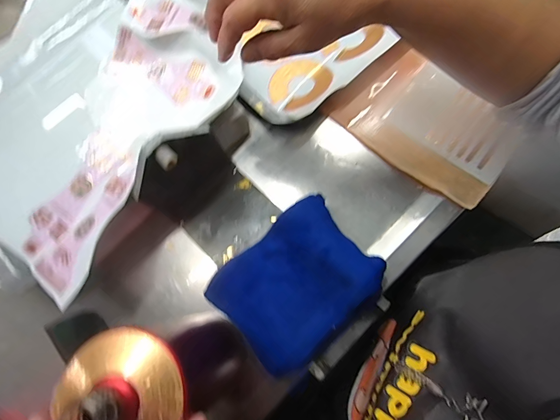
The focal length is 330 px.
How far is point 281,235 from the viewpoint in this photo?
1.142ft

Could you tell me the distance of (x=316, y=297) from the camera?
335 millimetres

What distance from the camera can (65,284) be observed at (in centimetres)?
31.9

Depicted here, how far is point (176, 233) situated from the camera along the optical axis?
1.399 ft

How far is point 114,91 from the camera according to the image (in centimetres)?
41.7

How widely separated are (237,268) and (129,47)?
0.310 meters

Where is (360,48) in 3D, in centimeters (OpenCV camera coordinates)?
(10.4, -20.6, 42.7)

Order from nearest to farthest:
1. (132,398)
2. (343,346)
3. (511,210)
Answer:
(132,398)
(343,346)
(511,210)

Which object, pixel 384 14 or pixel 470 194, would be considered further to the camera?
pixel 470 194

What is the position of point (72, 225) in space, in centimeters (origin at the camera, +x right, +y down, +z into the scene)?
(-22.2, 1.6, 36.1)

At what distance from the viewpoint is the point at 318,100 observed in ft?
1.342

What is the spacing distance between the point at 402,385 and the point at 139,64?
44.7 cm

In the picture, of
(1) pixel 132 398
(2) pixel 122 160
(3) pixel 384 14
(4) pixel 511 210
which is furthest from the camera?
(4) pixel 511 210

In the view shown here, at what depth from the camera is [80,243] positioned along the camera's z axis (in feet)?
1.101

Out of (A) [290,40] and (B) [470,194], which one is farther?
(B) [470,194]

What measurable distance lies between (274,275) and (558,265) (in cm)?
22.7

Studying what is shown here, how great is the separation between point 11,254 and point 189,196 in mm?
198

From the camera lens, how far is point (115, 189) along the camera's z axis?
36.3cm

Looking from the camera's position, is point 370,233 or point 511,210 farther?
point 511,210

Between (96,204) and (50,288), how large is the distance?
9.3 centimetres

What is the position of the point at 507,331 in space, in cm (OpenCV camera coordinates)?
(13.8, 7.4, 20.2)

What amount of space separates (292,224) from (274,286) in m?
0.065

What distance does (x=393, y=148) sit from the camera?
0.404 metres
